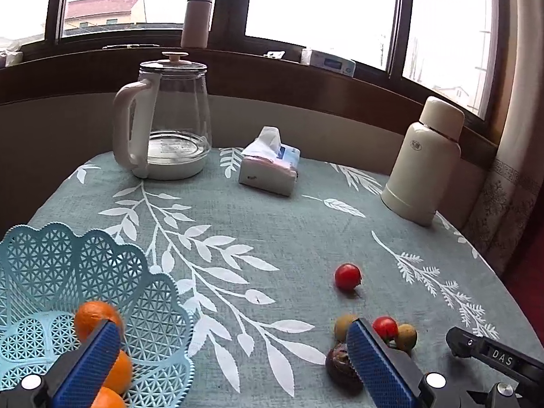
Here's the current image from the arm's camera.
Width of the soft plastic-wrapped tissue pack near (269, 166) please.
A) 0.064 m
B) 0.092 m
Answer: B
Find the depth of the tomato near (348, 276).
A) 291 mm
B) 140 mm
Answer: A
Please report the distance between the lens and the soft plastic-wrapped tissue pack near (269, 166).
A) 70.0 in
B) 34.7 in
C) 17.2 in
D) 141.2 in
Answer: C
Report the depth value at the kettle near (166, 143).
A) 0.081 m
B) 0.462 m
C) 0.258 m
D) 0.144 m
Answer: B
